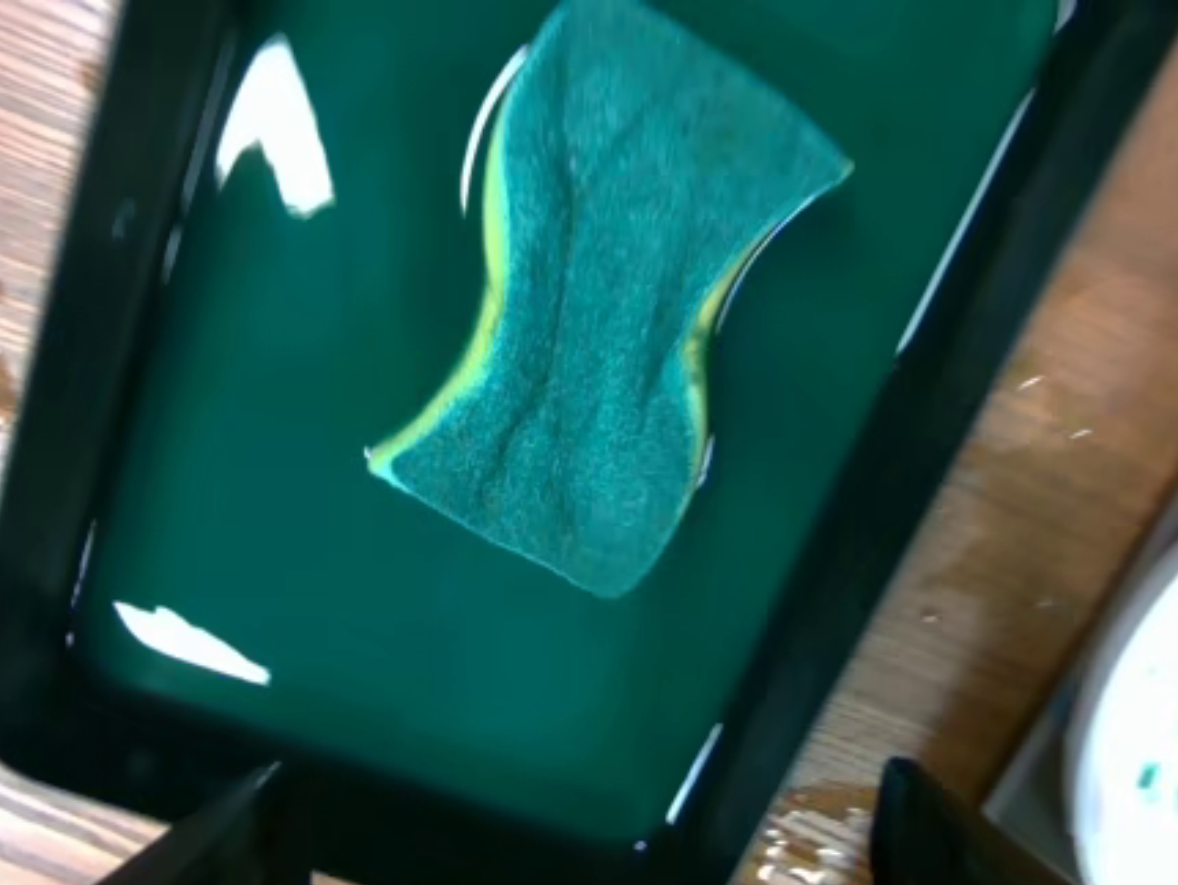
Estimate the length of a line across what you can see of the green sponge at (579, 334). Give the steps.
Physical size ≈ 10.9 cm
Edges: (483, 533), (716, 53)
Apparent size = sqrt((716 - 483)^2 + (533 - 53)^2) = 534 px
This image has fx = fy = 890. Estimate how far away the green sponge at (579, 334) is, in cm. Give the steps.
Depth = focal length * physical size / apparent size = 890 * 10.9 / 534 = 18.2 cm
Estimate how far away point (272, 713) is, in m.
0.242
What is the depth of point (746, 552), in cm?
23.3
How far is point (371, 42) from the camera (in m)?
0.198
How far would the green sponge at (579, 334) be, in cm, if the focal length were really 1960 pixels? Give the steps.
Depth = focal length * physical size / apparent size = 1960 * 10.9 / 534 = 40.0 cm
